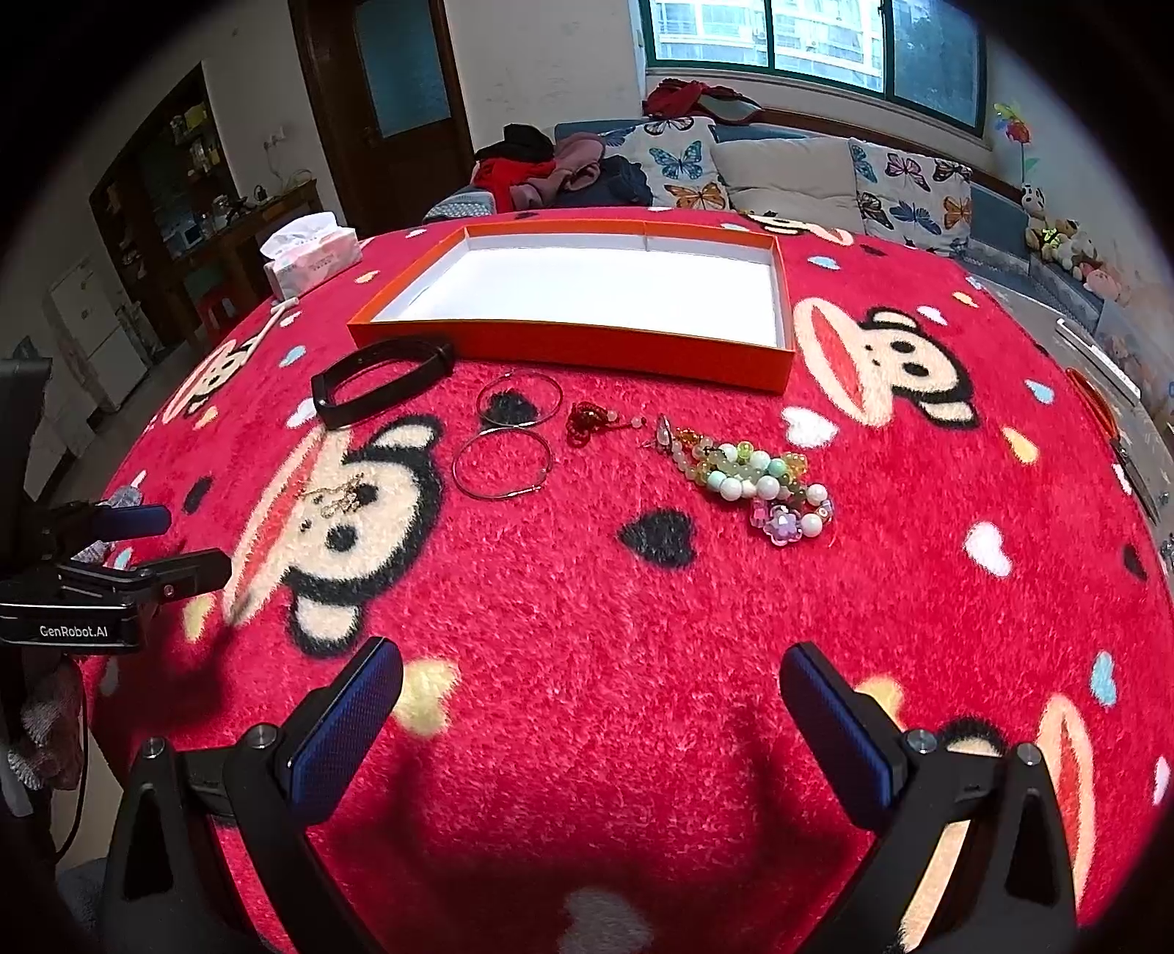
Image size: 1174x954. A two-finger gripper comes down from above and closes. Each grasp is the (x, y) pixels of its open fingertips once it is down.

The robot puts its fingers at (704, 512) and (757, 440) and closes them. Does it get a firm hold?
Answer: Yes

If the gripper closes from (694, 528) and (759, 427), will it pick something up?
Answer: Yes

